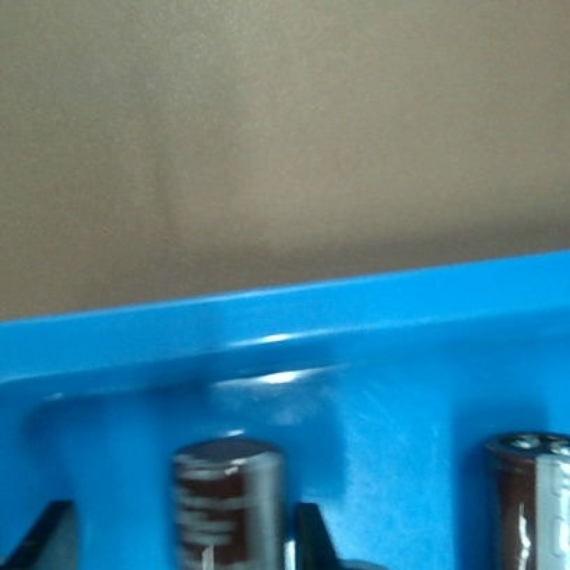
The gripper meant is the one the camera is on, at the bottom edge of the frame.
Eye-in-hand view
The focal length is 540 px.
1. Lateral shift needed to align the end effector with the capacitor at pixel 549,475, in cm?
right 9.5 cm
